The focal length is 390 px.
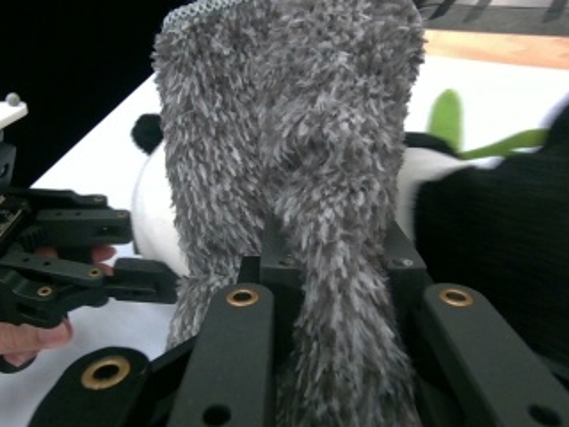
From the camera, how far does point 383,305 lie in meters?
0.075

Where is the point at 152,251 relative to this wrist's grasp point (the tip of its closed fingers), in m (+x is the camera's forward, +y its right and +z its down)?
(0.088, -0.080, 0.011)

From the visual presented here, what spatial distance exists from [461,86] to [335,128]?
0.937 ft

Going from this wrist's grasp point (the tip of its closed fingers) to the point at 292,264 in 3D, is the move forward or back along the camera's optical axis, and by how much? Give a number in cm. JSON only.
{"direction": "back", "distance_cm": 3.2}

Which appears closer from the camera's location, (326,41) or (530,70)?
(326,41)

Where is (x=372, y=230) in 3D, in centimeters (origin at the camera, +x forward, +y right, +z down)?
(8.2, 1.9, 0.4)

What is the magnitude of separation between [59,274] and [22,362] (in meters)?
0.088

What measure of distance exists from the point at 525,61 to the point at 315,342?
36.4 centimetres

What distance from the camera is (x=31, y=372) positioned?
305 mm

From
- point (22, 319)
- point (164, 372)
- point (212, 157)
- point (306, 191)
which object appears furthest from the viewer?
point (22, 319)

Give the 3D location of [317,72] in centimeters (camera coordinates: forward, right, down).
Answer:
(9.0, 0.8, -3.3)

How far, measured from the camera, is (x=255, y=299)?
0.073 meters

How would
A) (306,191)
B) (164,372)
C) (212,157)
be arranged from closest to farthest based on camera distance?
(164,372)
(306,191)
(212,157)

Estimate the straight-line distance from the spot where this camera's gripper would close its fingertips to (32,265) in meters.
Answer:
0.150

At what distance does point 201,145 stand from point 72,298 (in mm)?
123

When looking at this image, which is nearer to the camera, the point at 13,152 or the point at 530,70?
the point at 13,152

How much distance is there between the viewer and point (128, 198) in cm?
38.6

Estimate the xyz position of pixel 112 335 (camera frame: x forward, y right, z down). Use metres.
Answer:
(0.297, -0.131, 0.093)

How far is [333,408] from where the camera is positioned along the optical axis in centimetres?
6.9

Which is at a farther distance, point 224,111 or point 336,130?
point 224,111

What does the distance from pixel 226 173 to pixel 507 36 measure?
0.380m

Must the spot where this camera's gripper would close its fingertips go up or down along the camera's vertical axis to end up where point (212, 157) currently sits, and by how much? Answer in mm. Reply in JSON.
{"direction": "up", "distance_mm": 24}

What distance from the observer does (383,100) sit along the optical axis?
3.46 inches

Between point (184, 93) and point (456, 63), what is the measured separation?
0.308 meters

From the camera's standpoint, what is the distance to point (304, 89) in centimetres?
9.1

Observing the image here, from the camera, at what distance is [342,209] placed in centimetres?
8.0

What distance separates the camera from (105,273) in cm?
19.7
